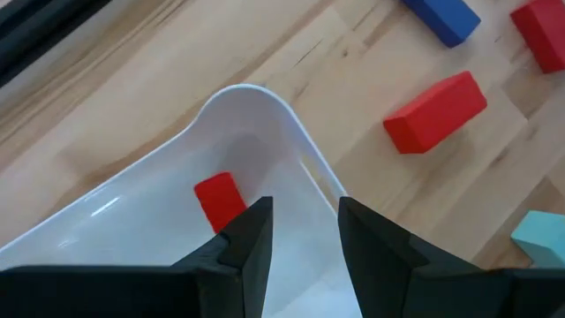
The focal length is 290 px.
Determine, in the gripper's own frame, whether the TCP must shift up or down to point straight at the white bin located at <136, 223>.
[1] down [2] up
1
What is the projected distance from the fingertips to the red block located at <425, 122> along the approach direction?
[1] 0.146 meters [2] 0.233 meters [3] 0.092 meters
3
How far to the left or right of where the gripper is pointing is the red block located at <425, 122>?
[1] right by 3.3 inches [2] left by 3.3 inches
1
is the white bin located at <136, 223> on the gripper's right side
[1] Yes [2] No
2
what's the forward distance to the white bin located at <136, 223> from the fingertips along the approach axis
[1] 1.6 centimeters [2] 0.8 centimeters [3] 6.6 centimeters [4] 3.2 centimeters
3
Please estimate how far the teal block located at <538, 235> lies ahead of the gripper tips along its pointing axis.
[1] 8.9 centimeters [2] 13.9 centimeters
1
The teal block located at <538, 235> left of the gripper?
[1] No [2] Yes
1
